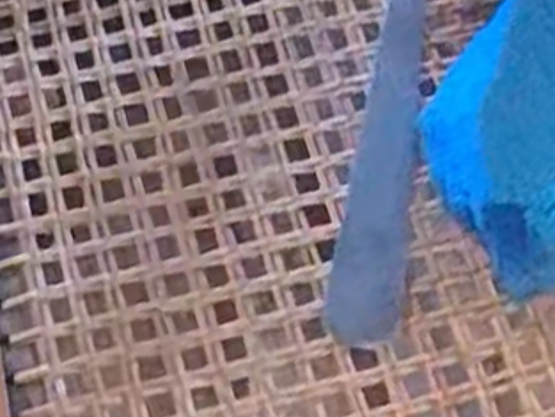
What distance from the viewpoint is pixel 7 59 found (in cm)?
46.2

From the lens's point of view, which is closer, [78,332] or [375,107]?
[78,332]

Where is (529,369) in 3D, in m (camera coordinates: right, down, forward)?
(0.093, 0.060, 0.425)

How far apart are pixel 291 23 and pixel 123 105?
0.268ft

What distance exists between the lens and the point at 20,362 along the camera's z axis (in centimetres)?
41.2

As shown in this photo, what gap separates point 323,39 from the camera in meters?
0.473

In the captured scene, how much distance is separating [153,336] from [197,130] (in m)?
0.089

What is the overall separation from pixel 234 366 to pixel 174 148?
0.094 metres

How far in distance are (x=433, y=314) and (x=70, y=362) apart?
0.139 m

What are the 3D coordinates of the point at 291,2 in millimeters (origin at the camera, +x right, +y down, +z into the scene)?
(6, -90, 480)

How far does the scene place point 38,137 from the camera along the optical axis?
446mm

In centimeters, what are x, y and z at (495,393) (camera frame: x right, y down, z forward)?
(8.0, 6.8, 42.1)

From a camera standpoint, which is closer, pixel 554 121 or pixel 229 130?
pixel 554 121

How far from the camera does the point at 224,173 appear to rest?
1.467 ft

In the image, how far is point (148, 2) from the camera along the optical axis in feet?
1.559

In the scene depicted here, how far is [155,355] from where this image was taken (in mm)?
417

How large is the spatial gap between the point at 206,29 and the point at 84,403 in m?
0.167

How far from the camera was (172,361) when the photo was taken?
0.417 meters

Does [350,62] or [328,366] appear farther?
[350,62]

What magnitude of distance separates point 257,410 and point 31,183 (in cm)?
12.7

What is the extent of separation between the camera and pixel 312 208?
1.453ft
